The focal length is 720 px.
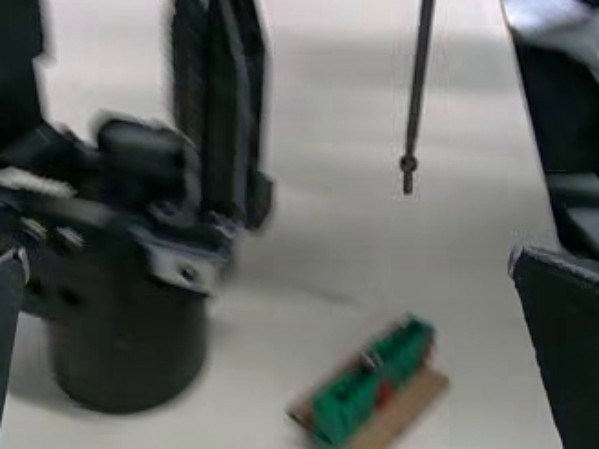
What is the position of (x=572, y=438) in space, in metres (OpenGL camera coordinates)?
(0.033, -0.026, -0.092)

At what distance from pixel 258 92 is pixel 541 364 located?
0.274 feet

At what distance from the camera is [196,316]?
197 mm

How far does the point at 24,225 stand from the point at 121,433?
6.6 centimetres

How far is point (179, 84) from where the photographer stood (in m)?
0.151

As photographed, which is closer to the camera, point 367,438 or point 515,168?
point 367,438

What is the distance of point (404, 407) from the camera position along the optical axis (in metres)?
0.204

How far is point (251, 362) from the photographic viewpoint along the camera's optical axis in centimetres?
21.9

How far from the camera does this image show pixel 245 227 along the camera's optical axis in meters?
0.175

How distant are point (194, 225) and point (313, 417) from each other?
0.067m

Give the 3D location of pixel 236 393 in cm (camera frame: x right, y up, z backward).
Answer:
(-1.9, -4.9, -20.9)

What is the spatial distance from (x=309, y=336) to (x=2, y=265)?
0.151 metres

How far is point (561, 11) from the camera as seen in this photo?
84.4cm

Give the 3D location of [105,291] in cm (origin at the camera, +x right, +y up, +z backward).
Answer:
(-4.7, -1.6, -17.0)

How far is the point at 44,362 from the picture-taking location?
0.214 metres

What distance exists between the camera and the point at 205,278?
0.549 feet

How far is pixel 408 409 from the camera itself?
20.4cm
